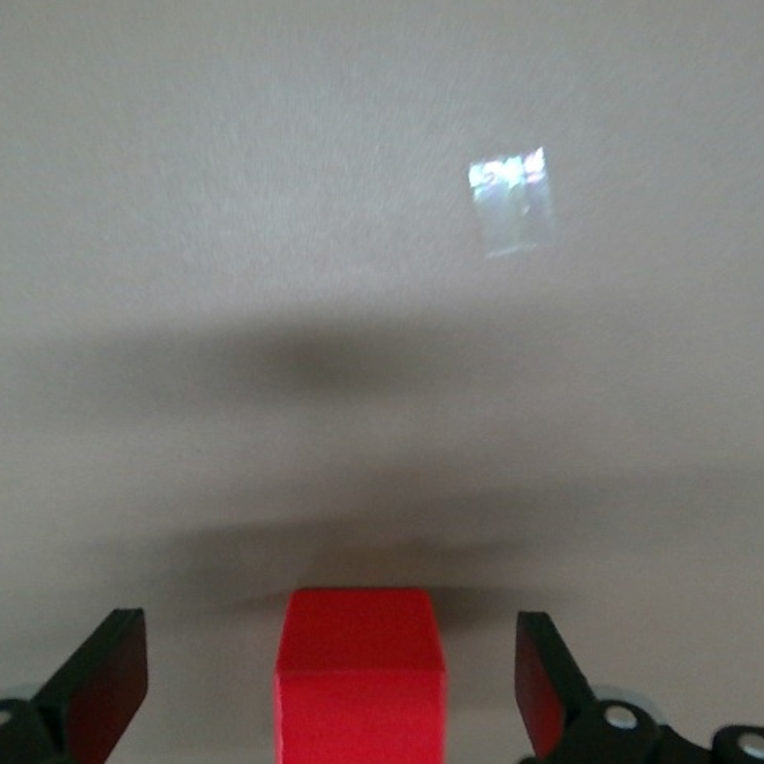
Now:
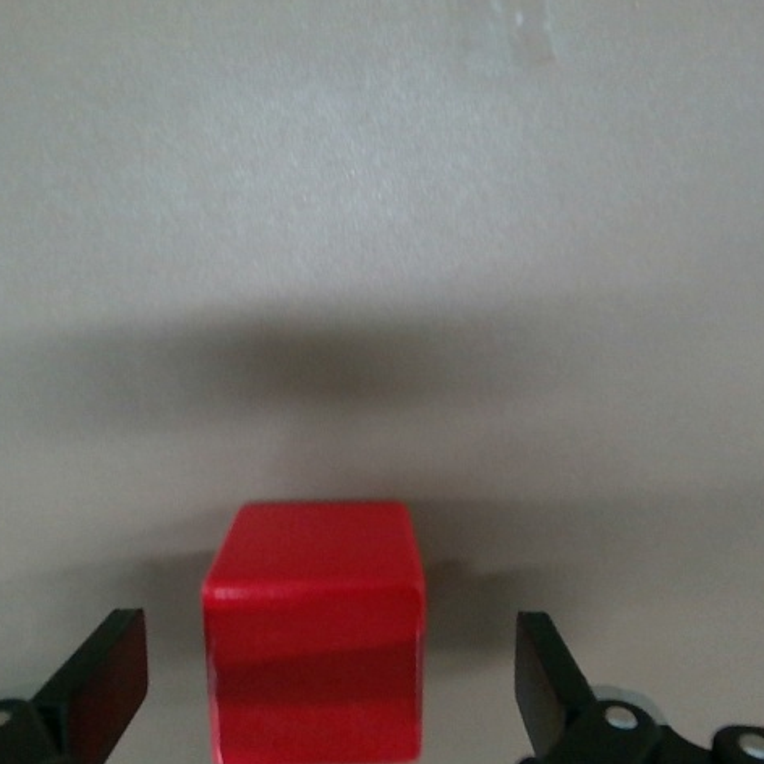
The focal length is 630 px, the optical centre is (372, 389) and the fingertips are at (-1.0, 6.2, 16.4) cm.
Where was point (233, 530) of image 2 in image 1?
[291, 613]
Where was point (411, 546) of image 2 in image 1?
[436, 637]
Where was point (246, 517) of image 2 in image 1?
[301, 600]
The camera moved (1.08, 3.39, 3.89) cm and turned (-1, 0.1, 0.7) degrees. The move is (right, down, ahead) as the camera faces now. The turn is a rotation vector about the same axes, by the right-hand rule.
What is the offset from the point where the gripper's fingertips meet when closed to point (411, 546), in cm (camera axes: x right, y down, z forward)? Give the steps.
Match in image 1: (436, 637)
Lens distortion: small
Without the rotation = (436, 637) rotated by (1, -0.1, -0.7) degrees = (437, 624)
Shift in y = 624 - 546 = 78 px
Pixels from centre = 624 - 389 = 235 px
Depth = (focal length × move down - pixels from centre × move ahead) / shift = (630 × 3.39 - 235 × 3.89) / 78 = (2135.7 - 914.15) / 78 = 1221.55 / 78 = 15.7 cm
Right of the camera = (x - centre x) × depth / focal length = (411 - 372) × 15.7 / 630 = 1.0 cm
Down from the camera = (y - centre y) × depth / focal length = (546 - 389) × 15.7 / 630 = 3.9 cm
Offset = (right, down, depth) - fingertips = (1.0, 3.9, 15.7) - (-1.0, 6.2, 16.4) = (2.0, -2.3, -0.7) cm
Between the fingers? no
